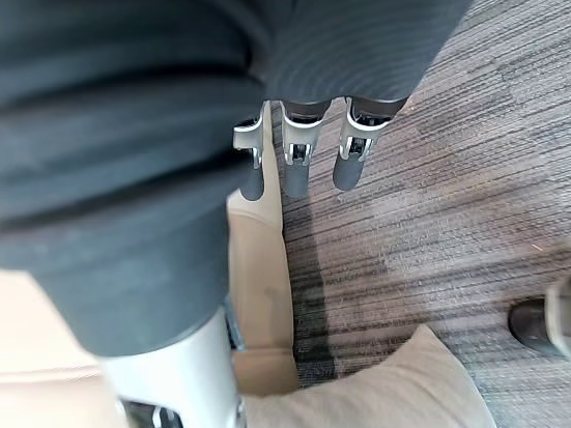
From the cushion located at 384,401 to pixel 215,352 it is 31.7 cm.
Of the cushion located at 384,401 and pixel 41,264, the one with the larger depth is the cushion located at 384,401.
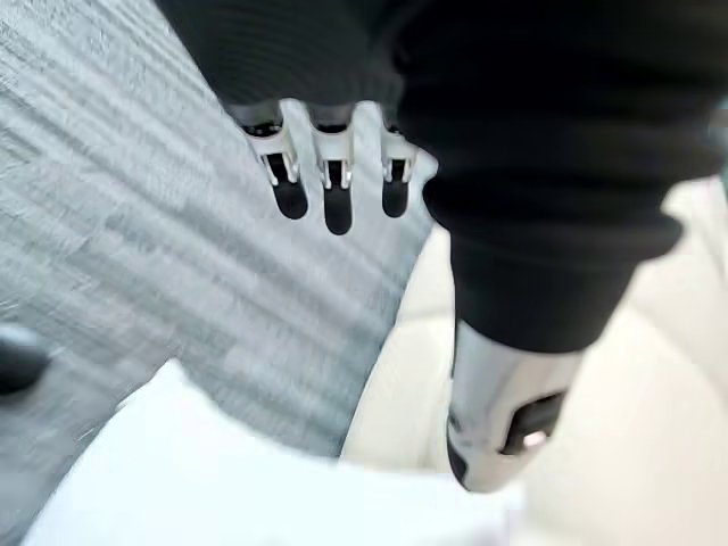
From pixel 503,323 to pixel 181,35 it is 9.0 cm.
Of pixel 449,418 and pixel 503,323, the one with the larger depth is pixel 449,418.
